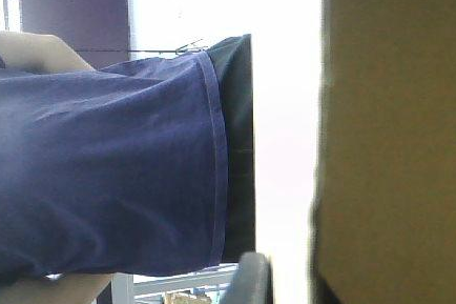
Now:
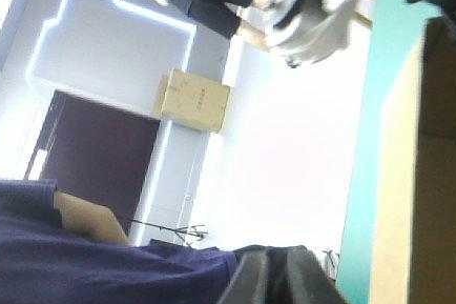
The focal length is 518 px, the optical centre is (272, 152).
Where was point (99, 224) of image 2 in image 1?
[47, 54]
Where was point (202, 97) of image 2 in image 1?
out of view
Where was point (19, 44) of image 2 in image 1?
out of view
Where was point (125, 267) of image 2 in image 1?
[83, 93]
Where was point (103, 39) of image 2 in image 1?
out of view
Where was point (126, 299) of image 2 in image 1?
[91, 127]
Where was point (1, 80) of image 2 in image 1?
out of view
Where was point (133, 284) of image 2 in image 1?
[95, 109]
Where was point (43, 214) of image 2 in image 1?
out of view
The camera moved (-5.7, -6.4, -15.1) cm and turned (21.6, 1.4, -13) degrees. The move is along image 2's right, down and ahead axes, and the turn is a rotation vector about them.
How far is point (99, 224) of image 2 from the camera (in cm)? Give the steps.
Match in image 1: (47, 54)
Lens distortion: small
Without the rotation = (47, 54) rotated by (-21.6, -1.4, 13) degrees = (41, 200)
Shift in x = 41 - 99 = -58 px
Pixels from centre = 41 - 272 = -231 px
Depth = (focal length × move right - pixels from centre × move ahead) / shift = (518 × (-5.7) - (-231) × (-15.1)) / (-58) = (-2952.6 - 3488.1) / (-58) = -6440.7 / (-58) = 111.0 cm
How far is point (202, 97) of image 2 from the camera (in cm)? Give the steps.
Match in image 1: out of view, so can't triangulate
Depth ≈ 535.1 cm
